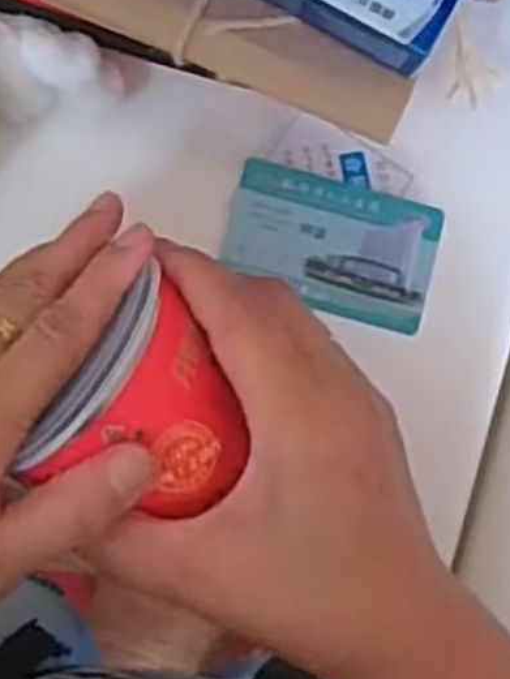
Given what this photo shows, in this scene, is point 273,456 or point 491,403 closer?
point 273,456

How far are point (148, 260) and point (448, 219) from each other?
15.6 centimetres

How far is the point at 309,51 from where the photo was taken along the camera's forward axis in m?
0.37

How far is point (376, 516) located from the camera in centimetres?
32.5

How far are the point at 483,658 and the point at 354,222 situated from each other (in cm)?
16.8

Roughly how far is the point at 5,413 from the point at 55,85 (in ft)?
0.49

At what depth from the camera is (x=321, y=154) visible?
1.412 feet

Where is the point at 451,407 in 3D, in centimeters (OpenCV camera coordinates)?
(7.8, 2.5, 42.9)

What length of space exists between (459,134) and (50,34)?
17.4 centimetres

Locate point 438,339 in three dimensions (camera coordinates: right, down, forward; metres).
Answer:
(0.074, -0.001, 0.429)

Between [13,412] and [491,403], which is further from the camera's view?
[491,403]

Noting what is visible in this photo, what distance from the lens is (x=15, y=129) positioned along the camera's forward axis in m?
0.41

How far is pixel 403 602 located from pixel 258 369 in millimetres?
83

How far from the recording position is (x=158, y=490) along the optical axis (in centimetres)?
32.9

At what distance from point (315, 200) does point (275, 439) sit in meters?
0.14

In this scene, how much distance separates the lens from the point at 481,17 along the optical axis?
17.05 inches

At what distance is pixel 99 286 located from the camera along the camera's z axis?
324 mm

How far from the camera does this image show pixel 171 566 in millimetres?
323

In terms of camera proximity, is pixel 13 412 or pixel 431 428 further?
pixel 431 428

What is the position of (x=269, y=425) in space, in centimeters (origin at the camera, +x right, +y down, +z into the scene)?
(0.4, 2.4, 31.7)

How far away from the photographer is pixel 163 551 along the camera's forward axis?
322 mm
